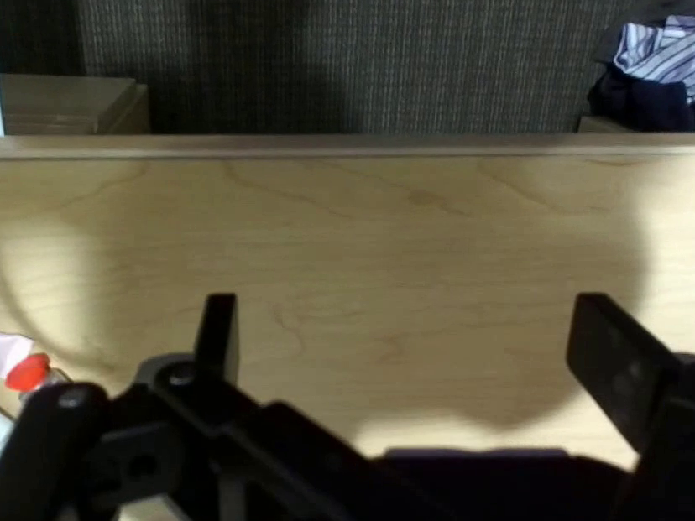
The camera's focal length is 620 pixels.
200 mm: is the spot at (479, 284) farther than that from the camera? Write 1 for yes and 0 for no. 1
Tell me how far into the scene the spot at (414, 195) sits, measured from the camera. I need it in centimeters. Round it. The z-distance from the camera to the spot at (414, 195) is 26 cm.
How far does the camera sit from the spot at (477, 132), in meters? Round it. In camera coordinates, the spot at (477, 132) has a depth of 1.07 m.
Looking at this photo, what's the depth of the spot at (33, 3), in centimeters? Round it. Looking through the camera, the spot at (33, 3) is about 89 cm away.
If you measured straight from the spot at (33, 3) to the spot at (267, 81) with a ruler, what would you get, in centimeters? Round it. A string stretched from the spot at (33, 3) to the spot at (267, 81) would measure 37 cm.
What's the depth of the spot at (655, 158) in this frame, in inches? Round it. The z-distance from the camera to the spot at (655, 158) is 11 in.
